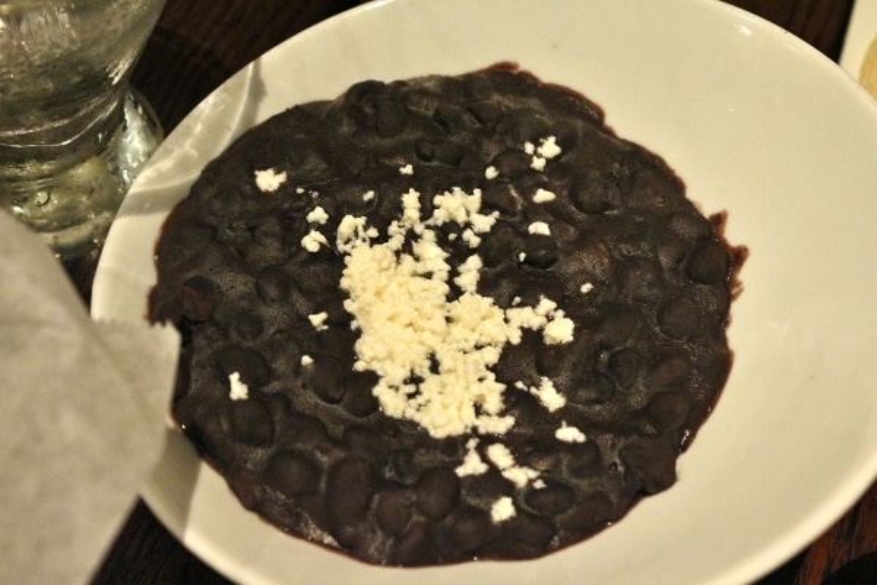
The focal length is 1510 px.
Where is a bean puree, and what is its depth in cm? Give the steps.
Location: (448, 253)
Endpoints: (149, 310), (724, 323)
Size in the image = √((724 − 149)² + (323 − 310)²) = 575 px
Physical size ≈ 11.7 cm
Depth = focal length × physical size ÷ size in the image = 1510 × 11.7 ÷ 575 = 30.7 cm
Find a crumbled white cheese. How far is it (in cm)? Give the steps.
Location: (434, 319)
Endpoints: (402, 196), (513, 480)
Size in the image = √((513 − 402)² + (480 − 196)²) = 305 px
Physical size ≈ 6.1 cm
Depth = focal length × physical size ÷ size in the image = 1510 × 6.1 ÷ 305 = 30.2 cm
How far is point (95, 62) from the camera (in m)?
0.316
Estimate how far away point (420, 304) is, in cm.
30.4
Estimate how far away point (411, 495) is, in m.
0.287
